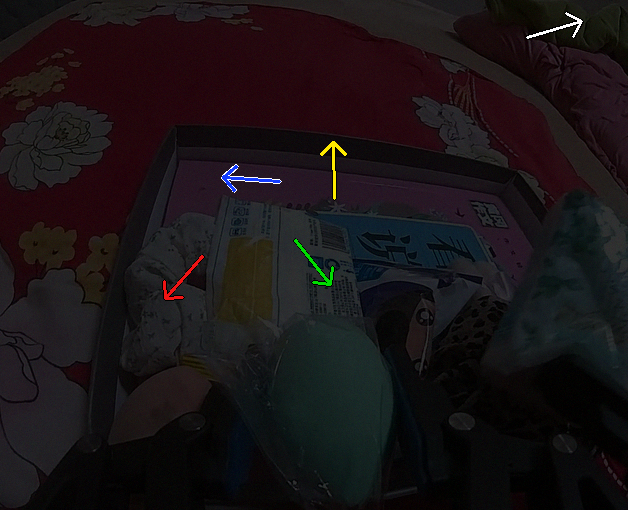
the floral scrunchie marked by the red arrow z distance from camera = 12.2 centimeters
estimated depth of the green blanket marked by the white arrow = 63.8 centimeters
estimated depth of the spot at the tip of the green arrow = 16.3 centimeters
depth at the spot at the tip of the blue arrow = 23.7 centimeters
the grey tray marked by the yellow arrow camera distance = 25.5 centimeters
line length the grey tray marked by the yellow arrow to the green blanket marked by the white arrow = 104.4 centimeters
